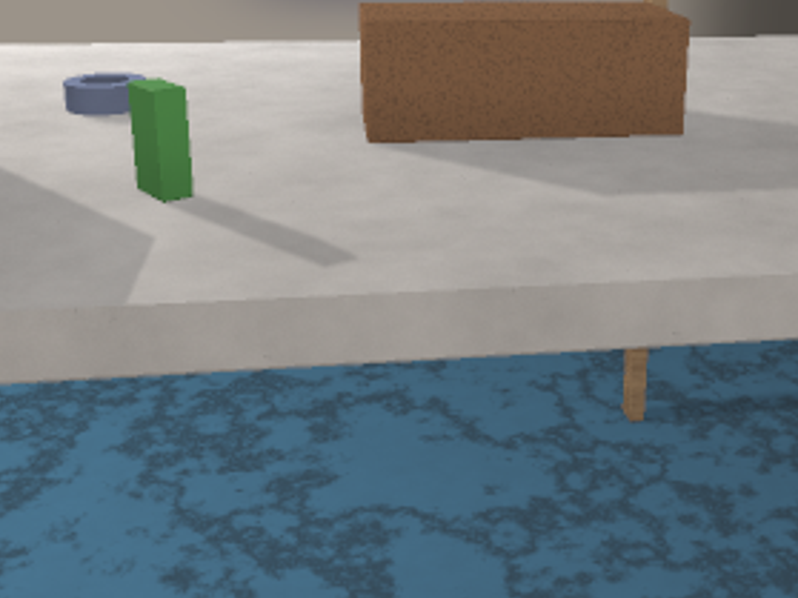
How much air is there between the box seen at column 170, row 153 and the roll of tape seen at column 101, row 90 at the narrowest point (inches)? 7.1 inches.
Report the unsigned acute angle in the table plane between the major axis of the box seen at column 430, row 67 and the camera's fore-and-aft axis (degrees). 86°.
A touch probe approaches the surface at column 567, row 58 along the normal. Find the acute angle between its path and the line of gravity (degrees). 90°.
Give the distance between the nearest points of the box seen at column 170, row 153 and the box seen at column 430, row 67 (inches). 5.1 inches.
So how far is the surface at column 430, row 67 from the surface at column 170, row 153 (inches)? 6.9 inches.
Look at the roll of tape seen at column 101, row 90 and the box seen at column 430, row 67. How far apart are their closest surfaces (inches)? 5.8 inches.
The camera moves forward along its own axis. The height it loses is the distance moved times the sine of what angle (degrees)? 22°.
